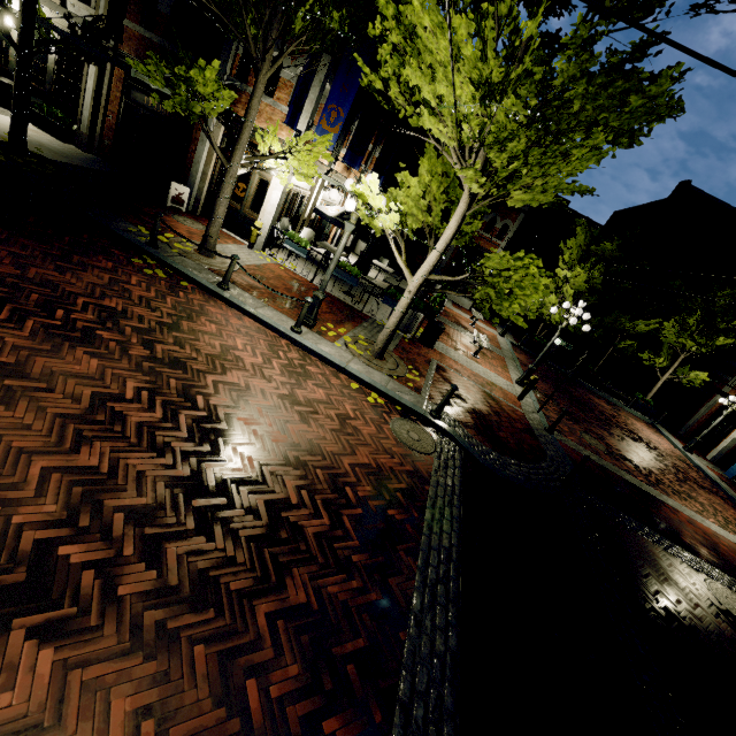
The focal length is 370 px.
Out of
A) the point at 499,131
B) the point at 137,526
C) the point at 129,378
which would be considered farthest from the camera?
the point at 499,131

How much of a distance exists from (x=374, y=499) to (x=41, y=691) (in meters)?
3.60

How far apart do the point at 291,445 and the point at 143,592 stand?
8.38 ft

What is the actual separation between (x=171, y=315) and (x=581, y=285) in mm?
20879

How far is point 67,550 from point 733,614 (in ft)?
36.3

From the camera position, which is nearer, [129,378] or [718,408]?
[129,378]

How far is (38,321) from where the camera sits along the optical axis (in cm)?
505

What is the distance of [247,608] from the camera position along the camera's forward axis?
3260mm

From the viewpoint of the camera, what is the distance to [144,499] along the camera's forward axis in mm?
3648

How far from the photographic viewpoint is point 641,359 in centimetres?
2728

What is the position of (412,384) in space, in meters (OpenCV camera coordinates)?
(1.09, 0.41, 9.08)

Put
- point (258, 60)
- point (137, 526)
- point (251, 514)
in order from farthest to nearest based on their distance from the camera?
point (258, 60) > point (251, 514) > point (137, 526)

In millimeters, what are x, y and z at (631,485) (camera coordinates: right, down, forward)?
(7788, 3478, 10859)

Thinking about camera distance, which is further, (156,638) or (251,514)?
(251,514)

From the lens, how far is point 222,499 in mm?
4062

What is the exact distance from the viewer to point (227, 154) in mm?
12352

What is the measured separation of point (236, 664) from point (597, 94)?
834 cm

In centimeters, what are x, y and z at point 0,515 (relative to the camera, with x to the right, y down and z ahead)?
(-298, 120, 298)

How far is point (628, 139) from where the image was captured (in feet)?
19.5

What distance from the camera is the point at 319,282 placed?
1259 centimetres

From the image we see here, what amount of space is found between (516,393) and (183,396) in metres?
11.0

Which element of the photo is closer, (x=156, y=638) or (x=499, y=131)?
(x=156, y=638)

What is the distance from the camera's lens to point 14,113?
9156 millimetres
